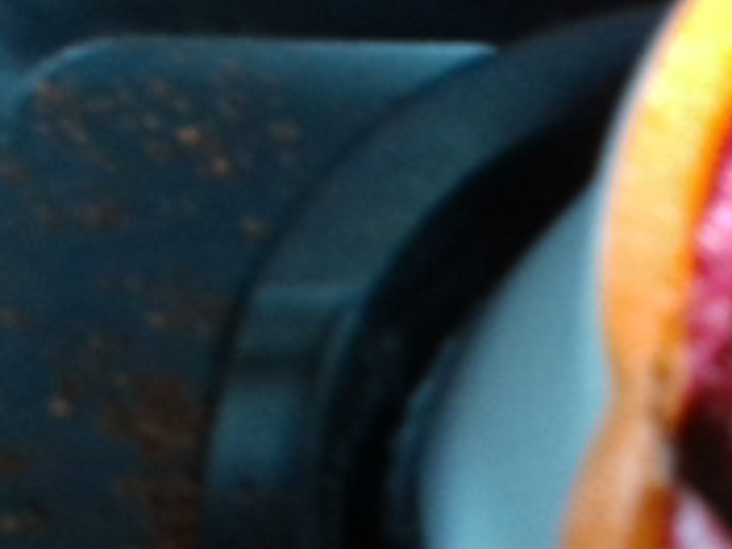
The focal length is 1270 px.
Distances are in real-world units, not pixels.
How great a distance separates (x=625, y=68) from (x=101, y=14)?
32 mm

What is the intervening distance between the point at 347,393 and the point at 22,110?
0.03 meters

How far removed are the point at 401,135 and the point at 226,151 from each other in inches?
0.47

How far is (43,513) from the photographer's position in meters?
0.07

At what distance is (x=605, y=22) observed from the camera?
7.6cm

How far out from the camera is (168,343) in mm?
74

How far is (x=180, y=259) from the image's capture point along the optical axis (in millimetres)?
76

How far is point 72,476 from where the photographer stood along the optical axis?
7.1cm

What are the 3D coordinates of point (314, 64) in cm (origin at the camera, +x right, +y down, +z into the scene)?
(-0.3, -1.3, 8.1)

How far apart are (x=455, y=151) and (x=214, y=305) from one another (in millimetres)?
17

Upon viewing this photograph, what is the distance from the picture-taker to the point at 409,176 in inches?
2.82

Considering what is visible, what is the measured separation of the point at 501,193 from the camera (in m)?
0.07

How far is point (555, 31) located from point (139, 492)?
36mm

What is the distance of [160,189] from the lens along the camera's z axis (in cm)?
7.7

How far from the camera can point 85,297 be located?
0.245 feet

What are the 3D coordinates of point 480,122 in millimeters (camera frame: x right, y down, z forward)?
(7, -9, 73)

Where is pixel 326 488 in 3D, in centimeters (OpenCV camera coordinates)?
(-0.2, 1.1, 6.6)

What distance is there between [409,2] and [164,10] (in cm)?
1.5
